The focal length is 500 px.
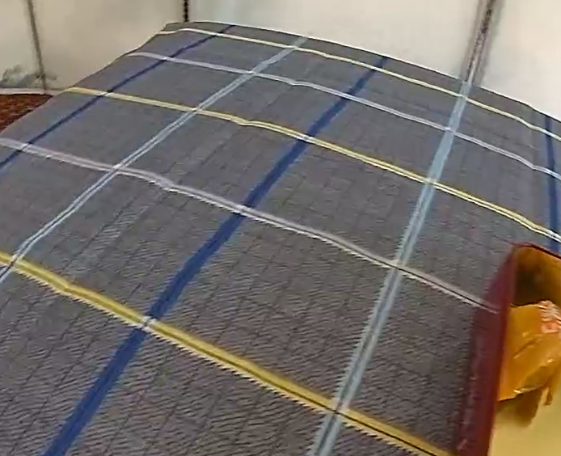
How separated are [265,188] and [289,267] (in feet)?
0.263

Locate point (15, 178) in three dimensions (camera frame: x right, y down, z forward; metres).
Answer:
(-0.199, -0.049, 0.345)

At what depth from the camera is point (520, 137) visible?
18.77 inches

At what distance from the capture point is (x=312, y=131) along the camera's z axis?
0.417 metres

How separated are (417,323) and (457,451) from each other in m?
0.086

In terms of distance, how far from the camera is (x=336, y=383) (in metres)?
0.227

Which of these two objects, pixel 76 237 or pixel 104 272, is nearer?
pixel 104 272

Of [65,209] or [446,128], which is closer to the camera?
[65,209]

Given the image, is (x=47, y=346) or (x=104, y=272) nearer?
(x=47, y=346)

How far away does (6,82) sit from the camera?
1197 millimetres

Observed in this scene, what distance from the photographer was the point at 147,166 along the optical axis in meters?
0.358

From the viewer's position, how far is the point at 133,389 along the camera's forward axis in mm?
214

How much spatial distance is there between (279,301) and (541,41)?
639 millimetres

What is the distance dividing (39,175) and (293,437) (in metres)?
0.272

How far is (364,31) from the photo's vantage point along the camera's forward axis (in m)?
0.759

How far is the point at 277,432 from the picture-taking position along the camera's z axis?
203mm

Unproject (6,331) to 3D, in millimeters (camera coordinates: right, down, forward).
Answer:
(-146, 48, 233)
